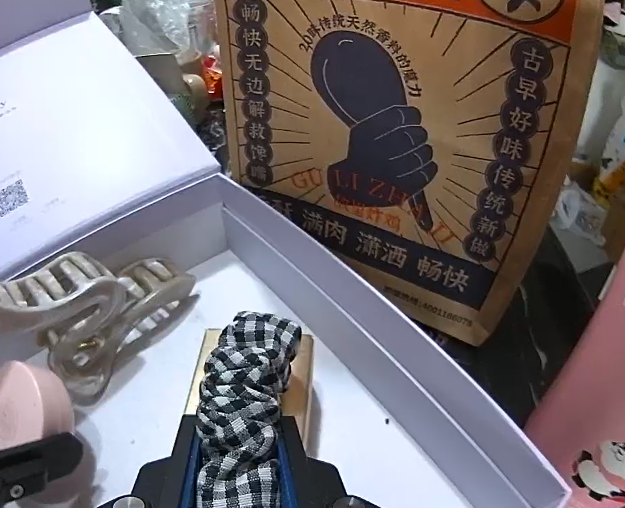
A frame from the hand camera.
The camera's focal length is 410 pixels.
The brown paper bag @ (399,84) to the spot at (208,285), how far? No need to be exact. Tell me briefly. Estimated: 15 centimetres.
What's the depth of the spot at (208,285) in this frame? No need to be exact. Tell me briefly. Roughly 23 centimetres.
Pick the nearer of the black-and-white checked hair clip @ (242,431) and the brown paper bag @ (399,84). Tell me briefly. The black-and-white checked hair clip is the nearer one.
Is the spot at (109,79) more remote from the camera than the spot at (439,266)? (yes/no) Yes.
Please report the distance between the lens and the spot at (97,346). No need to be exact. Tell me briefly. The spot at (97,346) sits about 18 centimetres away.
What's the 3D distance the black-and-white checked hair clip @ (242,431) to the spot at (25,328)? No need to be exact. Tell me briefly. 11 centimetres
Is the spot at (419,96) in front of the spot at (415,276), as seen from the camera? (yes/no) Yes.
